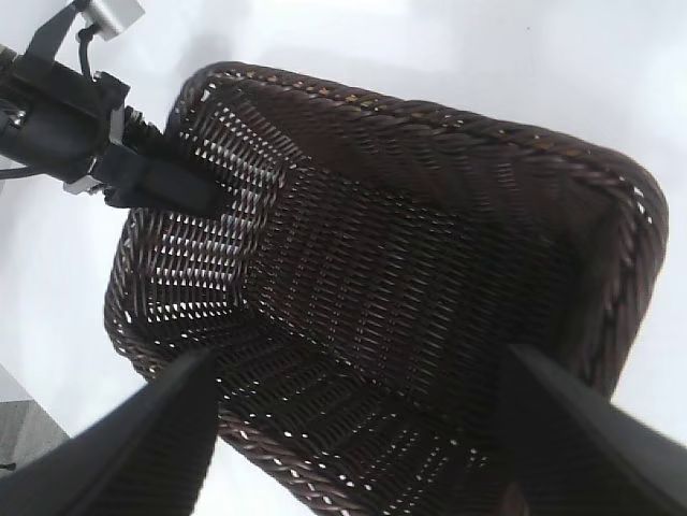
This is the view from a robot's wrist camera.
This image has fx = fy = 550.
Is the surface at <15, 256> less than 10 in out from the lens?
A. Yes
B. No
B
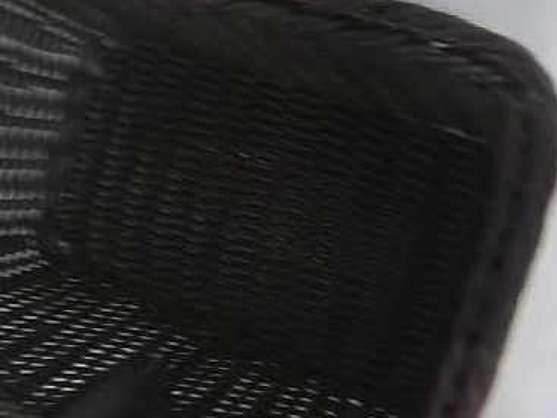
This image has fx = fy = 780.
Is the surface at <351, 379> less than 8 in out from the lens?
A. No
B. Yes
A
